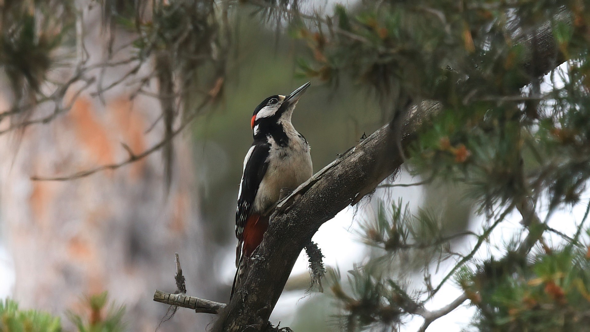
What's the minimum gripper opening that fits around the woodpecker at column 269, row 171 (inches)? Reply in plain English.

I'd say 2.4 inches.

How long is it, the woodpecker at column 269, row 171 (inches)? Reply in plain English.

Probably 8.5 inches.

